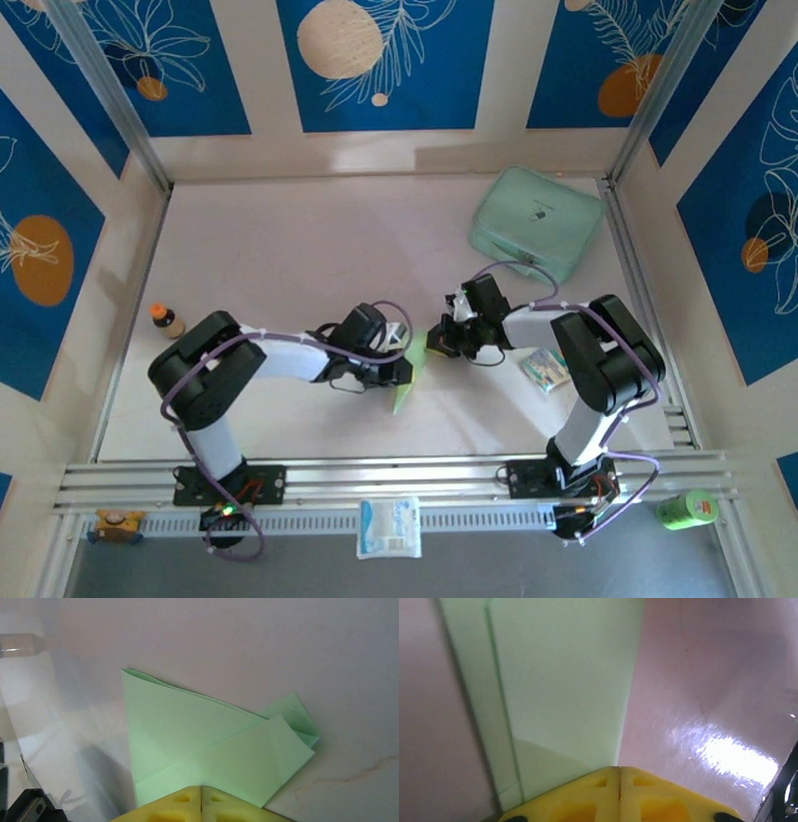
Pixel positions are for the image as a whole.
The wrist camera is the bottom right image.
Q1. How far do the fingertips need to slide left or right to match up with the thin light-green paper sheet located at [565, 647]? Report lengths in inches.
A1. left by 0.6 inches

